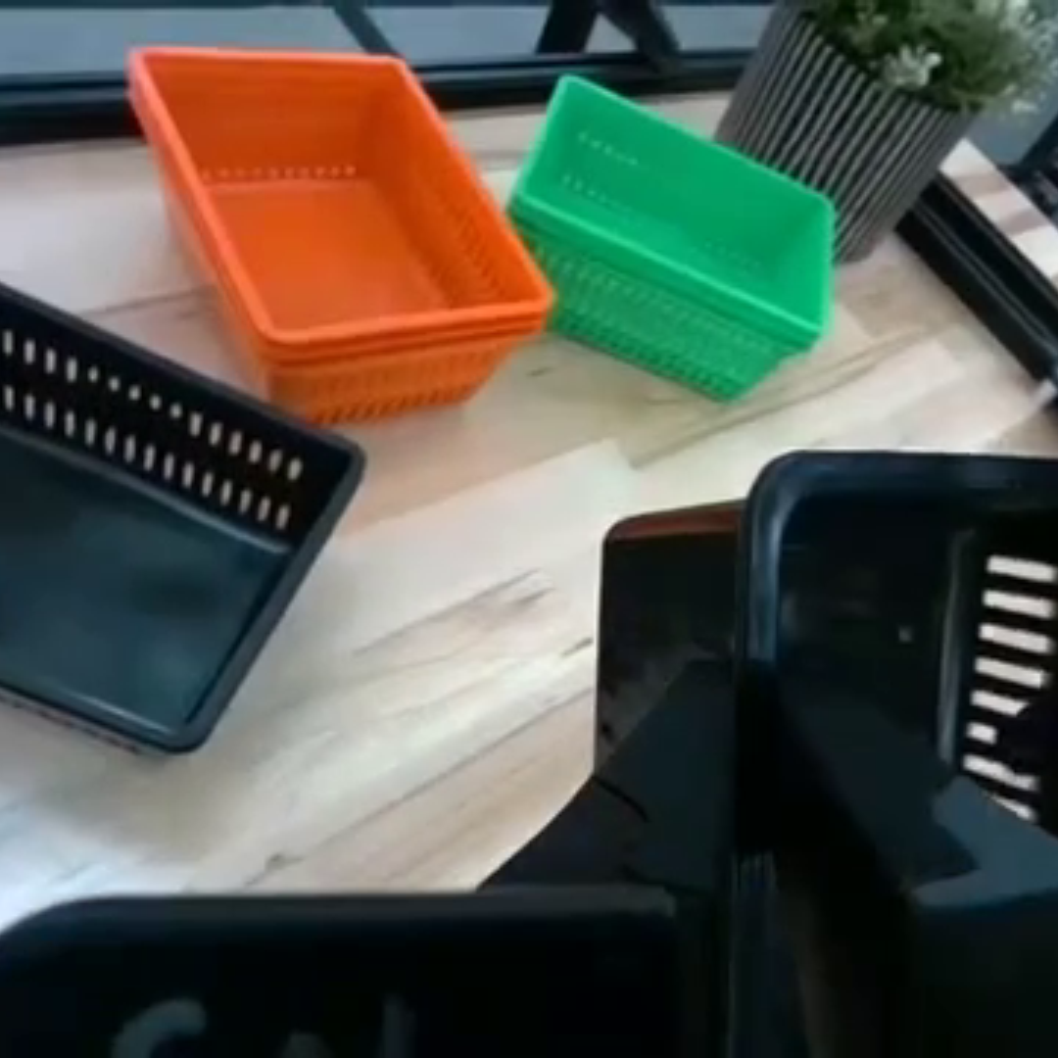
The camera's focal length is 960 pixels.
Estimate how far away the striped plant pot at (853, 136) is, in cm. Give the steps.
Actual size: about 12.7 cm
Edges: (741, 80), (918, 196)
Apparent size = sqrt((918 - 741)^2 + (196 - 80)^2) = 212 px
Distance = focal length * actual size / apparent size = 960 * 12.7 / 212 = 57.5 cm
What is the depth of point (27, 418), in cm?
32.4
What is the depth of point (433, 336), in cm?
35.5
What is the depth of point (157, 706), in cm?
30.0
